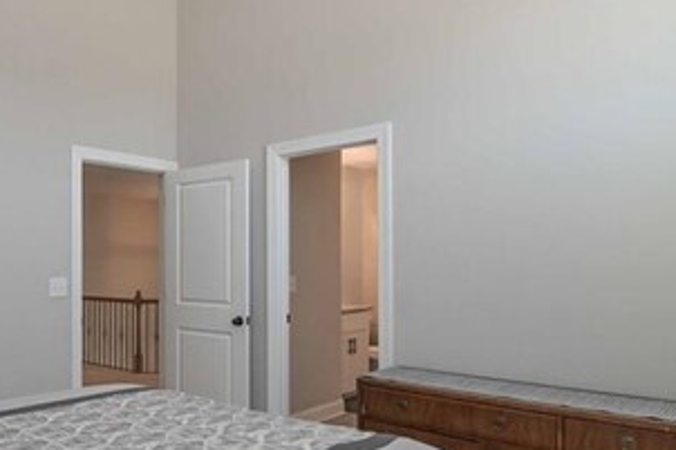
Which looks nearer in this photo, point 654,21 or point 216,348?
point 654,21

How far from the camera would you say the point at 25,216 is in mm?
3299

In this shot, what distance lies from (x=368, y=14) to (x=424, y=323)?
184 centimetres

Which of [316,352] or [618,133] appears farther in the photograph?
[316,352]

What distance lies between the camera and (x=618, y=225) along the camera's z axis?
9.95 feet

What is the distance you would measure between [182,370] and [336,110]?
209 cm

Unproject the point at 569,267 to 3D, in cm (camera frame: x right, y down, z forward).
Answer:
(102, 22, 312)

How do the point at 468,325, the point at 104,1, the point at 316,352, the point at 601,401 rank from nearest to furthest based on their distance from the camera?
the point at 601,401, the point at 468,325, the point at 104,1, the point at 316,352

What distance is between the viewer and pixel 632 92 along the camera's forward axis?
10.0 feet

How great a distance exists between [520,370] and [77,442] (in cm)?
224

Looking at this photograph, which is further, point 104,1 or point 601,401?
point 104,1

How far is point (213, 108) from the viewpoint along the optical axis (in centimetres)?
431

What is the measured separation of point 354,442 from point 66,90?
2.95m

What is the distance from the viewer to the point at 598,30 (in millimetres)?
3138

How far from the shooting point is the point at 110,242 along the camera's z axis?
8817mm

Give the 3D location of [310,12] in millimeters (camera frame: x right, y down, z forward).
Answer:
(-227, -1341, 3972)

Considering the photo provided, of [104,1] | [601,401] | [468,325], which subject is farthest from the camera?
[104,1]

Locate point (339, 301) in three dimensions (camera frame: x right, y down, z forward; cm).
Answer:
(-4, 68, 535)

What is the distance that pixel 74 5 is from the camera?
3.73 metres

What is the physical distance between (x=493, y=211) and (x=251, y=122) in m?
1.72

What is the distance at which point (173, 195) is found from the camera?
14.1ft

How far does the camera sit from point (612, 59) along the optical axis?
3.10 metres

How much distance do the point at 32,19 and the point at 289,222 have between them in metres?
2.20
